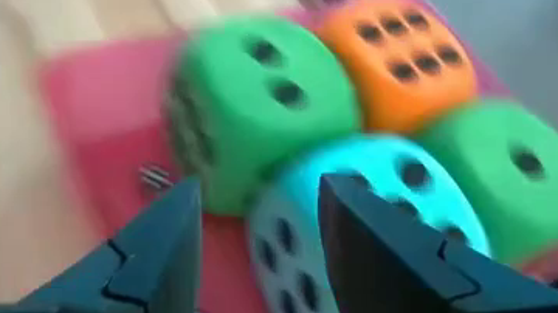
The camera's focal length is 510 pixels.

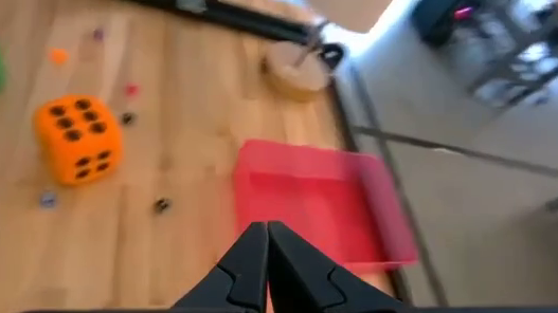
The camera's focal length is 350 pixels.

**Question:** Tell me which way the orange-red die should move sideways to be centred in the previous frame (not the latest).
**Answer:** left

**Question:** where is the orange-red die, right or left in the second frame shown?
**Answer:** left

